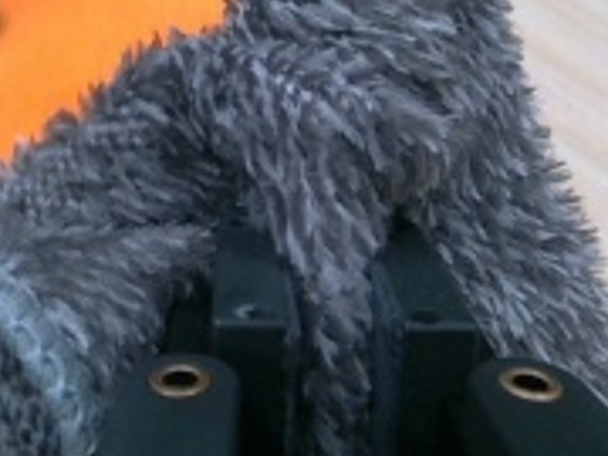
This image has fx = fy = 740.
depth from camera for the fuzzy grey knitted cloth at pixel (x=336, y=143)
Options: 2 centimetres | 9 centimetres | 4 centimetres
9 centimetres
how far away is the spot at (x=528, y=194) from the camera in this shot
Options: 2 centimetres | 10 centimetres | 5 centimetres
10 centimetres
How far into the scene is the spot at (x=444, y=305), counting from the camera?
Options: 8 centimetres | 12 centimetres
8 centimetres
In this picture, how far from the camera is the spot at (x=45, y=221)?
Options: 9 centimetres | 19 centimetres
9 centimetres
